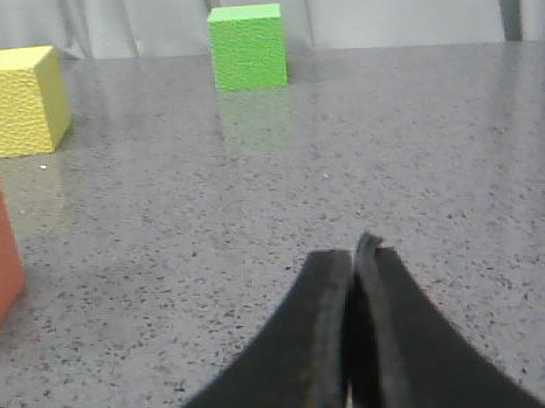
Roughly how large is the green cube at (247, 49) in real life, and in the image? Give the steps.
Physical span ≈ 7.1 cm
Edges: (245, 6), (250, 88)
Apparent span = √((250 − 245)² + (88 − 6)²) = 82 px
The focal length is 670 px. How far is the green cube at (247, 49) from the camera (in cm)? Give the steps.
Distance = focal length × physical span ÷ apparent span = 670 × 7.1 ÷ 82 = 58.0 cm
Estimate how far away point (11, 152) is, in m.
0.454
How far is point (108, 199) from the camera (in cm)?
38.6
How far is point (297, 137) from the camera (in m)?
0.461
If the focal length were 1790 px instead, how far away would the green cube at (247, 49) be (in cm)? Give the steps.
Distance = focal length × physical span ÷ apparent span = 1790 × 7.1 ÷ 82 = 155.0 cm
